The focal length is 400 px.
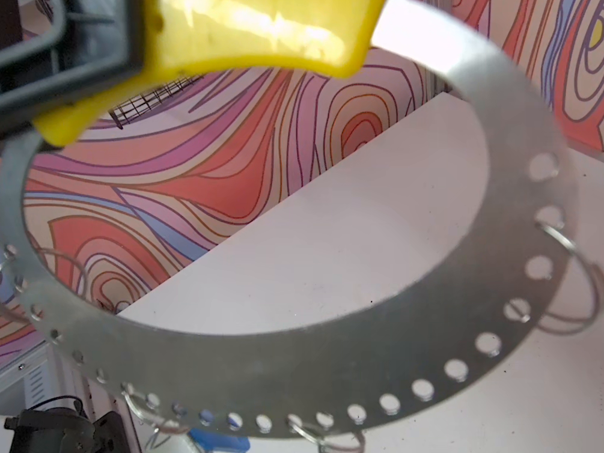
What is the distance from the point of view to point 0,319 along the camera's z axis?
0.61 metres

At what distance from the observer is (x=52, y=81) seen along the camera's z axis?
8.3cm

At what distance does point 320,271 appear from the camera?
0.58m

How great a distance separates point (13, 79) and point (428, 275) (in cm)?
8.8

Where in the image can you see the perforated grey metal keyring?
(511,124)

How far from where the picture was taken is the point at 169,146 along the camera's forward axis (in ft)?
2.07

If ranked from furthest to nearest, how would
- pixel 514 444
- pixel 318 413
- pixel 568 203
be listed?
pixel 514 444
pixel 318 413
pixel 568 203

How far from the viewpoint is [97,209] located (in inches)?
24.21

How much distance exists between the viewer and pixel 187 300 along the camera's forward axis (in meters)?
0.61

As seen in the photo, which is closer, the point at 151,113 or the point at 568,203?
the point at 568,203

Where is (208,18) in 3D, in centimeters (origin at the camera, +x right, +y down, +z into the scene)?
(-1.6, -3.3, 7.6)

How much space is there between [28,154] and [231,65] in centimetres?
5.8

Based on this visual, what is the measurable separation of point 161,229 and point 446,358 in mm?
651

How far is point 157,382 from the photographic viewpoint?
10.4 cm

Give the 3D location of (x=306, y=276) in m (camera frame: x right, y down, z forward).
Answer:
(0.007, 0.070, 0.577)

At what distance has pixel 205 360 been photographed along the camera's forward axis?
0.319 ft

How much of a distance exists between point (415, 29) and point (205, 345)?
0.249 feet

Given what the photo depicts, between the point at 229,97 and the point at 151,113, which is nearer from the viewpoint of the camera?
the point at 151,113
